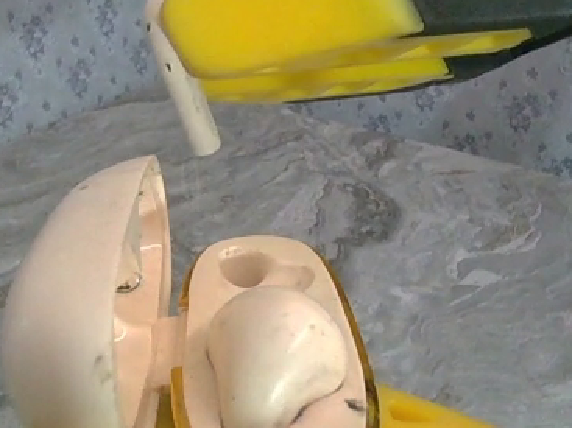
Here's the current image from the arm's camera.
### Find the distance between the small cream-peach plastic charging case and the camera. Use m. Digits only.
0.052

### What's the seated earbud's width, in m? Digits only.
0.014

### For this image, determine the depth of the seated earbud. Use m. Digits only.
0.061

